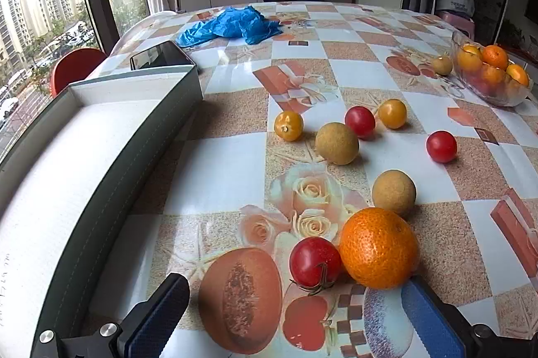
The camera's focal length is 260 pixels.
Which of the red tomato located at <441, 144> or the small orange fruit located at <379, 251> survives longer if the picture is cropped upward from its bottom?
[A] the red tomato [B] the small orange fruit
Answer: A
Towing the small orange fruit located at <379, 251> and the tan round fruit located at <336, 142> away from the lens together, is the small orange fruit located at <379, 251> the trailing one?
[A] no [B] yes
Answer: B
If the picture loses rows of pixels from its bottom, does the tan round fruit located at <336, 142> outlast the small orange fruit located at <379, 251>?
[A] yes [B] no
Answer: A
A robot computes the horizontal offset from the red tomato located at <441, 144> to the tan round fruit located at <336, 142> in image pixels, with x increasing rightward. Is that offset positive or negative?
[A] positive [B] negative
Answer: B
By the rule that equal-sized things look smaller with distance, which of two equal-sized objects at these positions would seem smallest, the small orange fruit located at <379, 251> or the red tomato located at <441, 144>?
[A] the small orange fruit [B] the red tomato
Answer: B
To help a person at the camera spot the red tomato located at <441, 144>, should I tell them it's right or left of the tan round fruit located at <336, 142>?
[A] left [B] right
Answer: B
